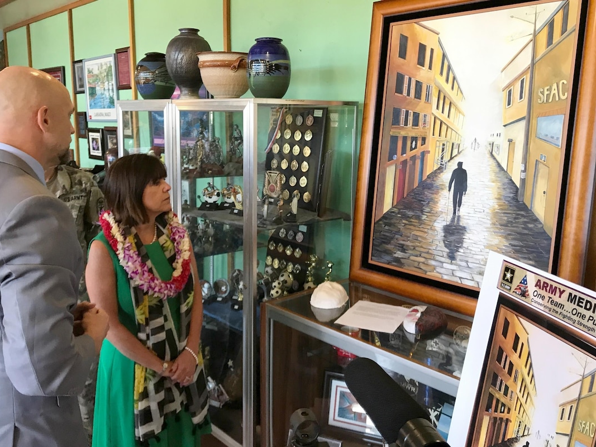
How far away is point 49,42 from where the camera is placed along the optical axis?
4.33 meters

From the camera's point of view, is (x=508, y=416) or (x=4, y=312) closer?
(x=508, y=416)

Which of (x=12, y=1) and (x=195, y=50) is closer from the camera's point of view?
(x=195, y=50)

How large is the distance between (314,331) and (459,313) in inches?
18.0

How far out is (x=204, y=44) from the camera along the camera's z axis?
229cm

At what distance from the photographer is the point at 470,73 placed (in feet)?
5.14

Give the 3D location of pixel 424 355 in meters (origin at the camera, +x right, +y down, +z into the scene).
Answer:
(0.34, 0.36, 1.40)

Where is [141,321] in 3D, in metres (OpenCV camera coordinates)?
(-0.52, 0.33, 1.71)

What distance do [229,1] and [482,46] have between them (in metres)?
1.49

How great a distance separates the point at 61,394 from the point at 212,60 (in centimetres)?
141

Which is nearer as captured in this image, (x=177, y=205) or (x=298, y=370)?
(x=298, y=370)

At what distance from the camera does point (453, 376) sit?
1283 mm

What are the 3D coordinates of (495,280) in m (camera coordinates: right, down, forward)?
(0.36, 0.10, 0.96)

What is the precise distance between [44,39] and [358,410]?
4.16m

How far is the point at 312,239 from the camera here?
6.98ft

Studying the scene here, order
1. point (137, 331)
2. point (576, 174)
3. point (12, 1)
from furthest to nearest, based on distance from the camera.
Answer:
1. point (12, 1)
2. point (137, 331)
3. point (576, 174)

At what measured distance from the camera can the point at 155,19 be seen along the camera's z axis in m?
3.09

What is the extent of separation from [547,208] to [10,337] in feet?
4.37

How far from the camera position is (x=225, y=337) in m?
2.27

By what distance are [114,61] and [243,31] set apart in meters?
1.41

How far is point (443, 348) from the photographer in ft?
4.71

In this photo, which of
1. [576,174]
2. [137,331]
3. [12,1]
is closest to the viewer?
[576,174]

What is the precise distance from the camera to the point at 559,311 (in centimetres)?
80
